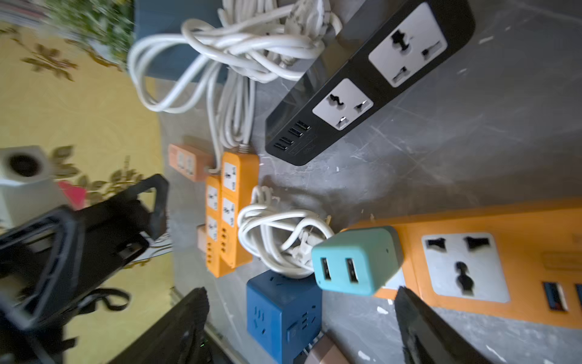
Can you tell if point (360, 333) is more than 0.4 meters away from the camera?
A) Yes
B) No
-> B
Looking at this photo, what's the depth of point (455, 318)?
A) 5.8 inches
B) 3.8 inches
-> A
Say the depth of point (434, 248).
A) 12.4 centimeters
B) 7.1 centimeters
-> A
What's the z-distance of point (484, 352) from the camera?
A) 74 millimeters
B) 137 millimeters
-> B
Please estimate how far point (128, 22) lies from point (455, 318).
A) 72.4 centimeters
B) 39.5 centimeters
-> B
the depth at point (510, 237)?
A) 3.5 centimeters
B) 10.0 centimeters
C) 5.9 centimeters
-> B
